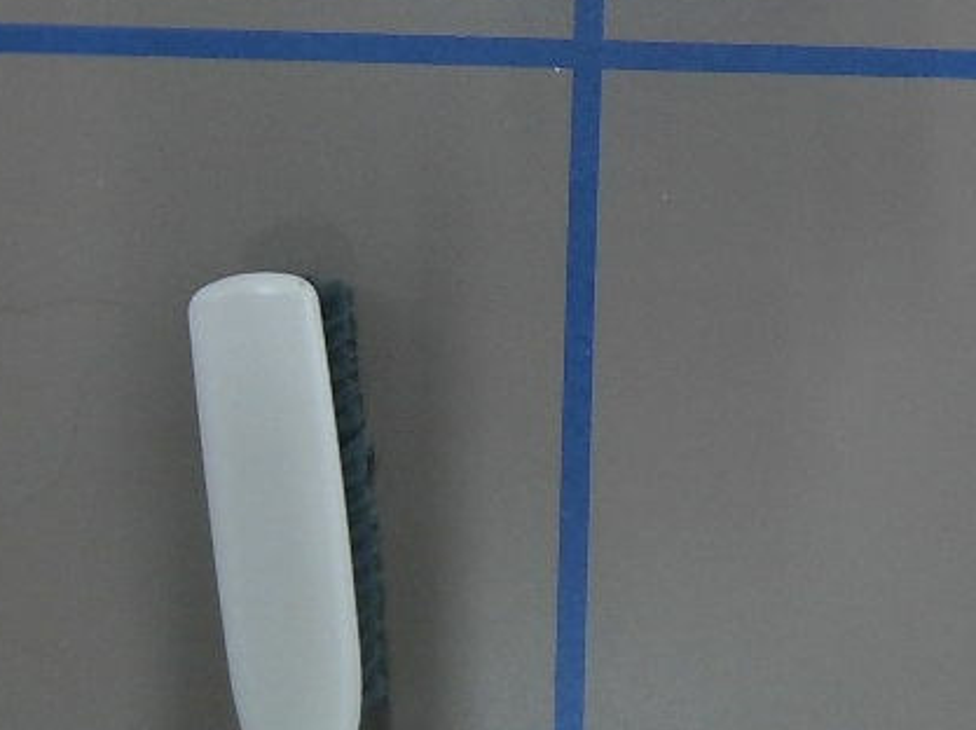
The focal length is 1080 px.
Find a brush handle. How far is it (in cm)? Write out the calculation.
Pixel: (272, 466)
Endpoints: (221, 595), (351, 580)
Apparent span = sqrt((351 - 221)^2 + (595 - 580)^2) = 131 px
Physical span ≈ 3.7 cm
Distance from the camera = focal length * physical span / apparent span = 1080 * 3.7 / 131 = 30.5 cm
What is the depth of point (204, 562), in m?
0.365
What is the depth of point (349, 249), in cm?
36.9
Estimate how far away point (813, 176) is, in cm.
37.3
